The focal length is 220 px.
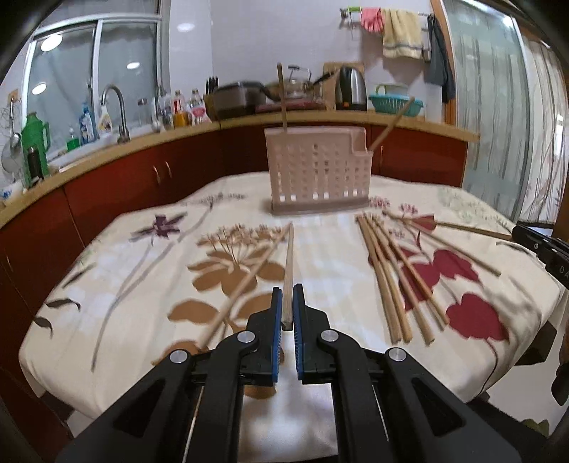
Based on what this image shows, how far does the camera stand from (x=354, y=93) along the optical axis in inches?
29.70

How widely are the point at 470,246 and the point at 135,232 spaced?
62.8cm

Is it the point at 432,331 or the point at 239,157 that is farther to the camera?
the point at 239,157

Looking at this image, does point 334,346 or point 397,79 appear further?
point 397,79

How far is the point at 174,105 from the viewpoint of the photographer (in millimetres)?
1041

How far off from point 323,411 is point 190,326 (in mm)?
147

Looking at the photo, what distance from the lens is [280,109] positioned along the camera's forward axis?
89.0 cm

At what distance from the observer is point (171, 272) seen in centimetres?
26.2

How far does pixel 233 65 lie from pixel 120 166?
4.306 feet

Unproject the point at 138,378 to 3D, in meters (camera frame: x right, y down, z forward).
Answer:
(-0.133, 0.125, 0.132)

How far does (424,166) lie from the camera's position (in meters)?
0.65

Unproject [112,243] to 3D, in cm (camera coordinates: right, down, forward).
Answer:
(-36.0, 0.7, 34.6)

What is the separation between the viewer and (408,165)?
0.68 m

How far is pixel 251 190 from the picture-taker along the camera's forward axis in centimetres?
54.1

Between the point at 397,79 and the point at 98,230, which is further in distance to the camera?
the point at 397,79

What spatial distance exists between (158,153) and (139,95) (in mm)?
939

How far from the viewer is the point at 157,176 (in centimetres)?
70.6
